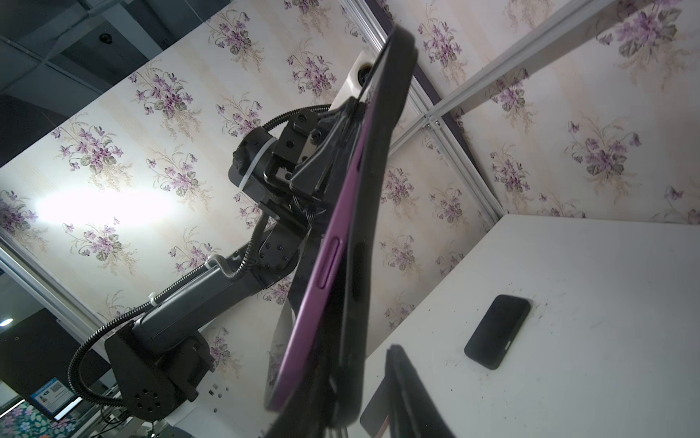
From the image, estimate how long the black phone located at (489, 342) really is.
15.0 cm
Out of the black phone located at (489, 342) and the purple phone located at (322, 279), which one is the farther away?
the black phone
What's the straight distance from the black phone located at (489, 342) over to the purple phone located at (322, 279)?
52.5 cm
